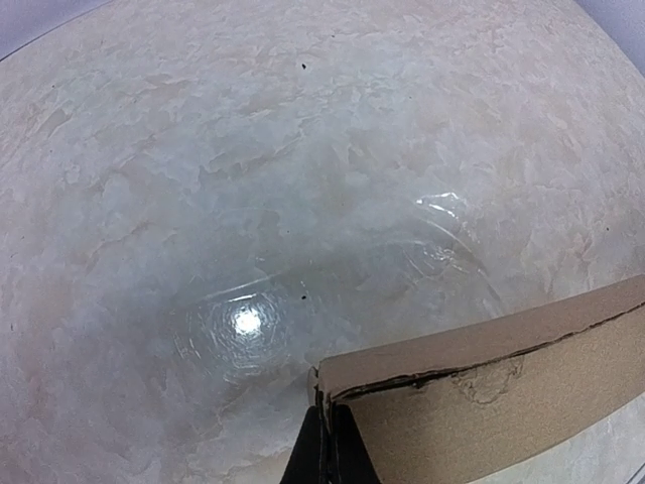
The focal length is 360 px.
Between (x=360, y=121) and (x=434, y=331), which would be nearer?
(x=434, y=331)

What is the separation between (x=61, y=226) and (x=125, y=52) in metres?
0.191

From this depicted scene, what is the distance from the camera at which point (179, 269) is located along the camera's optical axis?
22.1 centimetres

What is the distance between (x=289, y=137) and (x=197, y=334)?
15.4cm

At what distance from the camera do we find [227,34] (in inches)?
11.73

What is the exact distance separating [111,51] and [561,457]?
1.780ft

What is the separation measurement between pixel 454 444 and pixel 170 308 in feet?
0.594

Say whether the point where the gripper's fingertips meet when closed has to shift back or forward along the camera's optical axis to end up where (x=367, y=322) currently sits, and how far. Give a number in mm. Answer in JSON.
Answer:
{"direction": "forward", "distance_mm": 122}

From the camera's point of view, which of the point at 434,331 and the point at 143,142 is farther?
the point at 143,142

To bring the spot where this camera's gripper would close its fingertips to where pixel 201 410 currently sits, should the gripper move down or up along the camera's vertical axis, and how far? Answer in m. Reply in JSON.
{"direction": "down", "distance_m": 0.052}

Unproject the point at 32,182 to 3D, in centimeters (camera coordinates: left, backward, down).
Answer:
(25.4, -23.5, -5.3)

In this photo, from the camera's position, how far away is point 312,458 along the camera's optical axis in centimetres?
6.7

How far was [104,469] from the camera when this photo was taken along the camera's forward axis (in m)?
0.170

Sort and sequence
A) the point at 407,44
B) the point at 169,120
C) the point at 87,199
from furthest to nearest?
1. the point at 407,44
2. the point at 169,120
3. the point at 87,199

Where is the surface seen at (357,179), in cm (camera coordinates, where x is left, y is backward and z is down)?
(-2.4, -24.9, -4.4)

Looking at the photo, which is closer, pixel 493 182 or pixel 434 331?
pixel 434 331

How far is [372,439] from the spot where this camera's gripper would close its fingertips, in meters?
0.022

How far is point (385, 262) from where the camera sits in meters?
0.230

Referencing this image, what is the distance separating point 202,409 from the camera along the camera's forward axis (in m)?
0.192

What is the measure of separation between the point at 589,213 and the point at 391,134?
0.193 m

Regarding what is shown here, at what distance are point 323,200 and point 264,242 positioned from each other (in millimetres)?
49

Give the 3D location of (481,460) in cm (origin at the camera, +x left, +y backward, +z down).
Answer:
(-5.8, -10.5, 8.0)

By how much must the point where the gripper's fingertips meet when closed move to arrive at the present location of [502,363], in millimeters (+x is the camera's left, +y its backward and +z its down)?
(-62, -17, -8)

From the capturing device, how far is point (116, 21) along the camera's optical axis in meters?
0.308

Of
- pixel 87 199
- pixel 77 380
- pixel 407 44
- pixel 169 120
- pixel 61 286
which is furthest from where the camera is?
pixel 407 44

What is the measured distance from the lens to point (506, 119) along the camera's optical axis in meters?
0.282

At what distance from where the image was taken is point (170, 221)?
0.759ft
